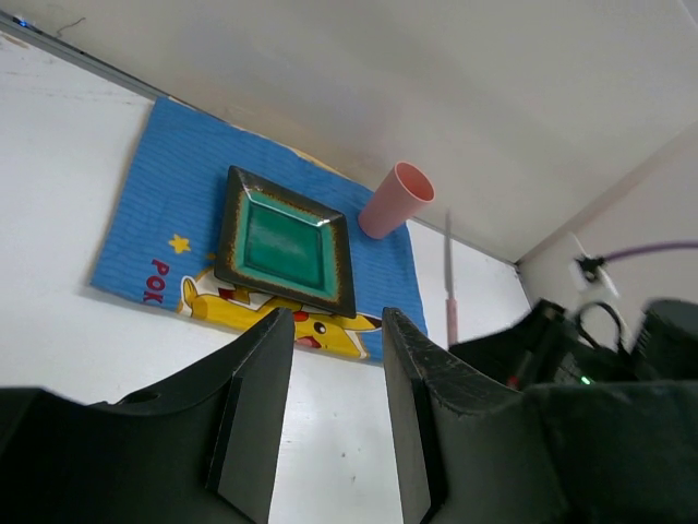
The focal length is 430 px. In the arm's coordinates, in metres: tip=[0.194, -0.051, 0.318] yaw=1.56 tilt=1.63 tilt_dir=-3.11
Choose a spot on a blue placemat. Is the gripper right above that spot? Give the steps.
Blue placemat: at (156, 259)
Going straight down, the gripper lands at: (129, 513)
Error right in the picture ≈ -0.058 m (as if seen from straight overhead; perspective puts the point's pixel right of the landing spot)
Error up in the picture ≈ 0.249 m
Picture right, in the arm's axes = (cos(yaw), sin(yaw)) = (cos(1.56), sin(1.56)) = (0.011, 1.000)
Picture up, in the arm's axes = (-sin(yaw), cos(yaw)) = (-1.000, 0.011)
Move = error right × picture right + error up × picture up = -0.058 × (0.011, 1.000) + 0.249 × (-1.000, 0.011) = (-0.250, -0.055) m
Target = tip + move = (0.194, -0.051) + (-0.250, -0.055) = (-0.056, -0.106) m
Distance to move = √((-0.250)² + (-0.055)²) = 0.256 m
Lined up (within 0.02 m)? 0.256 ≥ 0.02, so no
